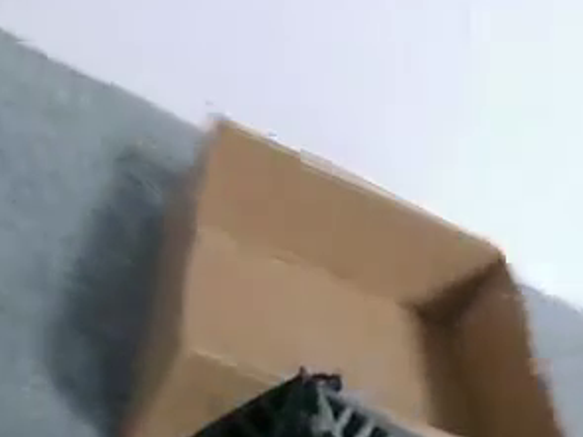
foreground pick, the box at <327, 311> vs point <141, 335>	point <141, 335>
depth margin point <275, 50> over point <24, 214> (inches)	3.7
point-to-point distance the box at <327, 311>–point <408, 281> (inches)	1.9
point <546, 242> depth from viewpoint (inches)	20.5
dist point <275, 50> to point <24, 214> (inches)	6.3
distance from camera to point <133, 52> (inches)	18.2
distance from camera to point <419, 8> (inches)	17.7
